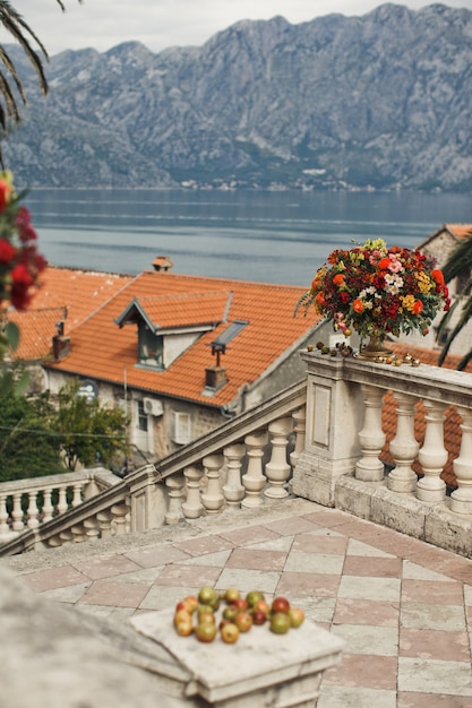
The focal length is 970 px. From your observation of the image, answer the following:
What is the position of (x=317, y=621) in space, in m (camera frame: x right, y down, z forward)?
(0.48, 1.57, 5.68)

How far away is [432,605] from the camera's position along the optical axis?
19.6 feet

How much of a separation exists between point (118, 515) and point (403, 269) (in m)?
3.83

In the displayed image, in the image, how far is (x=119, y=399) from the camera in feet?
119

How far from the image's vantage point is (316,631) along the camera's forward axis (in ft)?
11.5

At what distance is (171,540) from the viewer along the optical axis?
710cm

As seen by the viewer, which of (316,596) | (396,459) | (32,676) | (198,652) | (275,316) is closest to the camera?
(32,676)

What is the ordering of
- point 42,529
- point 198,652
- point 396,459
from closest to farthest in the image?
point 198,652 < point 396,459 < point 42,529

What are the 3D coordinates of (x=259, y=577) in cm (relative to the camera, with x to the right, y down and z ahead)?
(15, 145, 631)

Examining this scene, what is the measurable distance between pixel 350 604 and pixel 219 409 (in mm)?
25407

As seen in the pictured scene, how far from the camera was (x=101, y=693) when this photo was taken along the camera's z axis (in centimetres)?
209

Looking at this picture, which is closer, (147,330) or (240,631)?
(240,631)

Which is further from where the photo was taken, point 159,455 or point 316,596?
point 159,455

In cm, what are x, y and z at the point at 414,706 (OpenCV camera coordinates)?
(88, 173, 477)

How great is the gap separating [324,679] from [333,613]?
737 mm

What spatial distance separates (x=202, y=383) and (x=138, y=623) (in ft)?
97.2

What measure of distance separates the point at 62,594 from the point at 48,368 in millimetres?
33635

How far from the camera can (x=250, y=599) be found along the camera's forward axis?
356 centimetres

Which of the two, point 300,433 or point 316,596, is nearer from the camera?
point 316,596

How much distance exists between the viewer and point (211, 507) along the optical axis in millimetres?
8438

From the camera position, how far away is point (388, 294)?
7.20 metres

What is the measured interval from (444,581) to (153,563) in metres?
1.94

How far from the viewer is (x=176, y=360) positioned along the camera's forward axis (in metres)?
35.6
